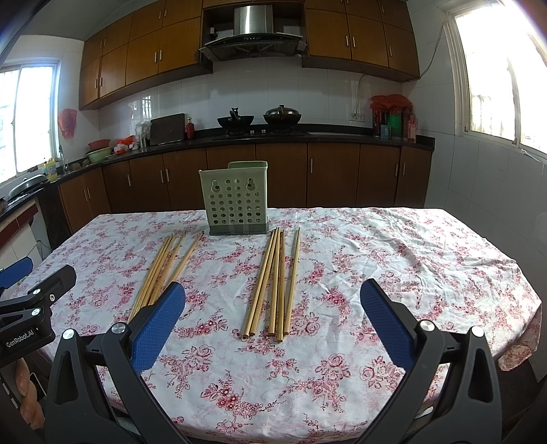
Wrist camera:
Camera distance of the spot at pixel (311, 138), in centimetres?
The range from the camera to the spot at pixel (311, 138) is 142.9 cm.
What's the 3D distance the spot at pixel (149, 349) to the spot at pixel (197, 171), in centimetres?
The spot at pixel (149, 349) and the spot at pixel (197, 171) are 162.6 cm apart.
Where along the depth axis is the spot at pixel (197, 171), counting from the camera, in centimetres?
Measured from the camera, the spot at pixel (197, 171) is 153.6 cm away.
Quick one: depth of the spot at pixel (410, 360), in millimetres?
In camera coordinates, the spot at pixel (410, 360) has a depth of 53 mm.
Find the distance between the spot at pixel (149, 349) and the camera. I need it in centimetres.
The spot at pixel (149, 349) has a depth from the camera of 6.5 cm.
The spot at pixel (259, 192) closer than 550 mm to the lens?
yes
